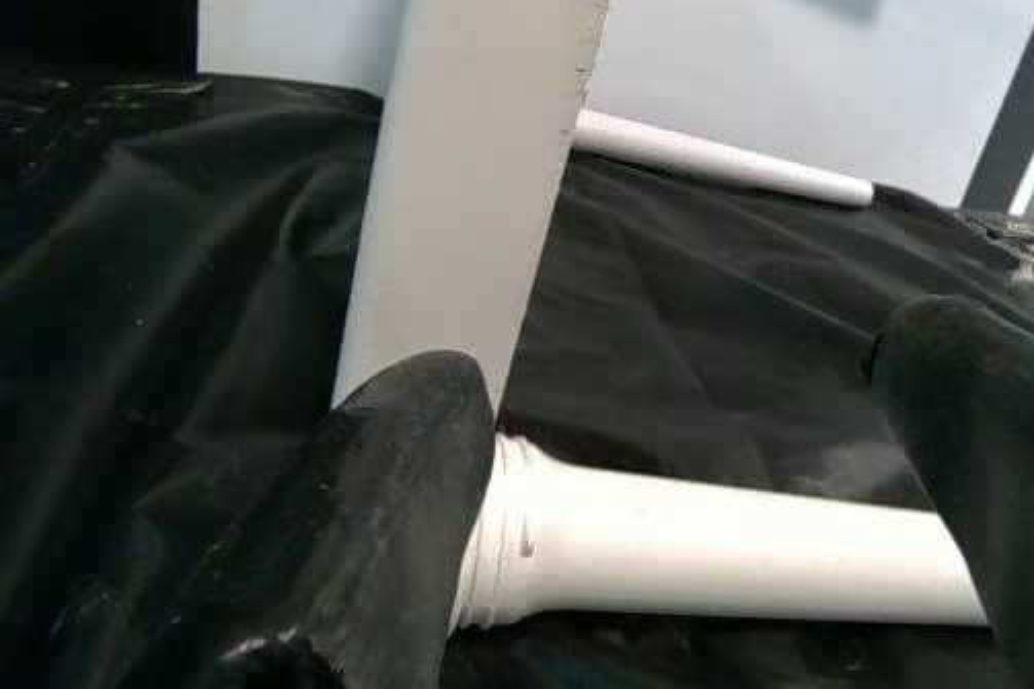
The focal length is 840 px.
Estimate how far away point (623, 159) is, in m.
0.69
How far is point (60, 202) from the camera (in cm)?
37.1
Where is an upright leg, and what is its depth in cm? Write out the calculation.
Pixel: (494, 70)
Endpoints: (393, 72), (578, 107)
Size in pixels = √((578 - 393)² + (107 - 72)²) = 188 px
Real size ≈ 3.7 cm
Distance from the camera = focal length × real size / size in pixels = 840 × 3.7 / 188 = 16.5 cm
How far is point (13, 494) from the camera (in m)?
0.21
